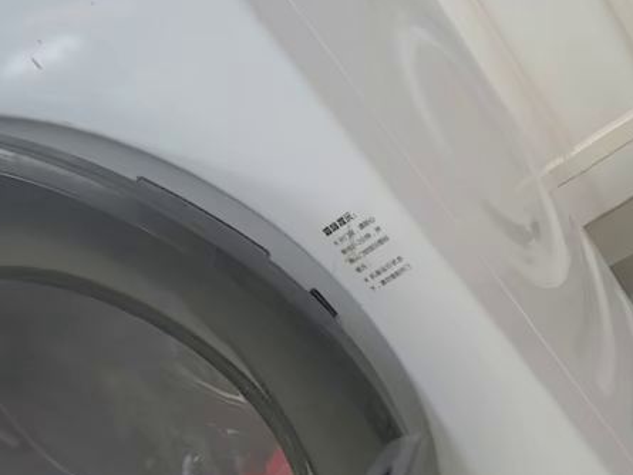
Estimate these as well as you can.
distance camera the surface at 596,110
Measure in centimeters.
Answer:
126.7 cm
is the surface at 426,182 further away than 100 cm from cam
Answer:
no
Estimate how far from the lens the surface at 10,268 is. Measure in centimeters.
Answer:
45.9 cm
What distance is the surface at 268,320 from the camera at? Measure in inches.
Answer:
15.6 in
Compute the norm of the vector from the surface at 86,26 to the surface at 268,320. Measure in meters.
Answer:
0.164 m
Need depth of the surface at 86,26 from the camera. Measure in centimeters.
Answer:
41.9 cm
